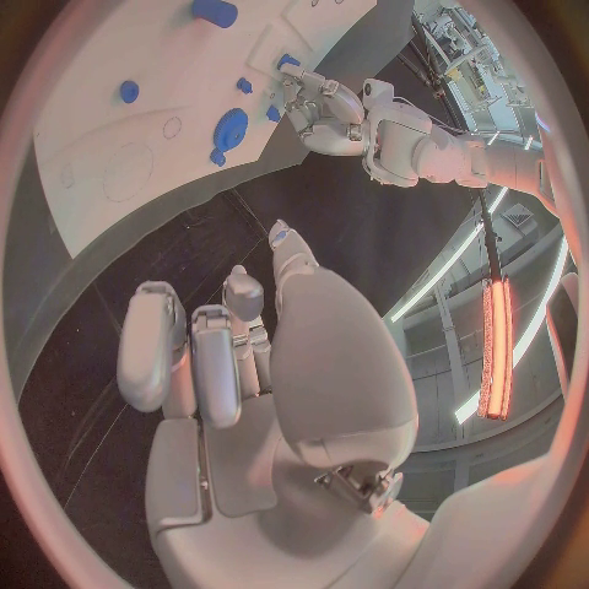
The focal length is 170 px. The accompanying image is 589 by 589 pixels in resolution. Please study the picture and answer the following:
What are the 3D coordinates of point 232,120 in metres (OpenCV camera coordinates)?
(-0.079, -0.196, 0.177)

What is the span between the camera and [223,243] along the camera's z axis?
0.779m

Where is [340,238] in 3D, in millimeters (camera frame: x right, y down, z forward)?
(340, -292, 1034)

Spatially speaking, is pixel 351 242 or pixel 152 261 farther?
pixel 351 242

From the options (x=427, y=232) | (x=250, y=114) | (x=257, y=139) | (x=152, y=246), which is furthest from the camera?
(x=427, y=232)

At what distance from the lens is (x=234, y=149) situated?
25.6 centimetres

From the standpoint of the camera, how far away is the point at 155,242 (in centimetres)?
56.3

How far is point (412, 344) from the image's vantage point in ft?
8.369

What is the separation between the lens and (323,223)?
101.3cm

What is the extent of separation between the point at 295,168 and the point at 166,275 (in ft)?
2.735

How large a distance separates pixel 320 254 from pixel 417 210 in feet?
2.450

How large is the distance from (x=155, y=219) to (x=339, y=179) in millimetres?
983

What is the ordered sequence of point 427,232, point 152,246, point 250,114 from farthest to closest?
point 427,232 → point 152,246 → point 250,114

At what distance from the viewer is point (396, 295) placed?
1.126 m

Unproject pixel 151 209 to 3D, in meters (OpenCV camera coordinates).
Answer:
(-0.207, -0.103, 0.186)

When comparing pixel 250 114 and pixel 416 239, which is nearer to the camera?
pixel 250 114

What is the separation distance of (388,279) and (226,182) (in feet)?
3.824

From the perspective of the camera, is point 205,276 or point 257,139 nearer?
point 257,139

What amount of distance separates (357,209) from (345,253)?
0.818 feet

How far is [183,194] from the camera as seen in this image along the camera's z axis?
23.3cm

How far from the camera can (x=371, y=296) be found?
1145 mm

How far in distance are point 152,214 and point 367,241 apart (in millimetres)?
1123

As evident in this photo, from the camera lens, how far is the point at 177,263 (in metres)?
0.629
